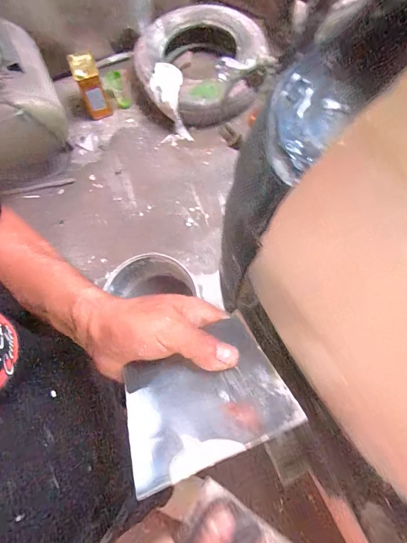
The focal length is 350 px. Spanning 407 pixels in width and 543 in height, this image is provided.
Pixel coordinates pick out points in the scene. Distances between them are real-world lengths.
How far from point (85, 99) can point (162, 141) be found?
389 millimetres

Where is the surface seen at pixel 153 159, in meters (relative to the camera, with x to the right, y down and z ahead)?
(-0.232, -0.519, 1.586)

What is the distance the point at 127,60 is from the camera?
165.4 centimetres

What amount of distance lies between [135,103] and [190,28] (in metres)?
0.464

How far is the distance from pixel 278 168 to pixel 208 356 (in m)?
0.154

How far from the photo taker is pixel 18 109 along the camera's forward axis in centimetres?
113.6

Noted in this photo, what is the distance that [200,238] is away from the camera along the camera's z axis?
146.4 centimetres

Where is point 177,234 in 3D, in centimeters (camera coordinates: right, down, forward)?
(-11.0, -15.8, 147.6)

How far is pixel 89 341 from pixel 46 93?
1.212 meters

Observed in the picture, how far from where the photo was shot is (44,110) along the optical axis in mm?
1180

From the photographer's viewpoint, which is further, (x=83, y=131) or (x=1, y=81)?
(x=83, y=131)

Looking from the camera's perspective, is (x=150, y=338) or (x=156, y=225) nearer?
(x=150, y=338)

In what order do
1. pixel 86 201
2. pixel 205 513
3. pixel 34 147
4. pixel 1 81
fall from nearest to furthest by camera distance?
pixel 205 513 → pixel 1 81 → pixel 34 147 → pixel 86 201

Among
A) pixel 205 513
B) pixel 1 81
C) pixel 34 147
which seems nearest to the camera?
pixel 205 513

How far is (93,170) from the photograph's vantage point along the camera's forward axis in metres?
1.567

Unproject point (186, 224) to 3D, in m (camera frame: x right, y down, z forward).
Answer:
(-0.071, -0.200, 1.469)

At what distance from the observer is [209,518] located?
0.256 m

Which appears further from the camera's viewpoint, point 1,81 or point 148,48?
point 148,48

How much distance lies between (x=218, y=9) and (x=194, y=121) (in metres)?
0.606

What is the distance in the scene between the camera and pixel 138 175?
61.48 inches

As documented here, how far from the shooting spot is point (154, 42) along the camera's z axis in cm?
157.9

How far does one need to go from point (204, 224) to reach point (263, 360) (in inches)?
48.46

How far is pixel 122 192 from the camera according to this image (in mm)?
1523
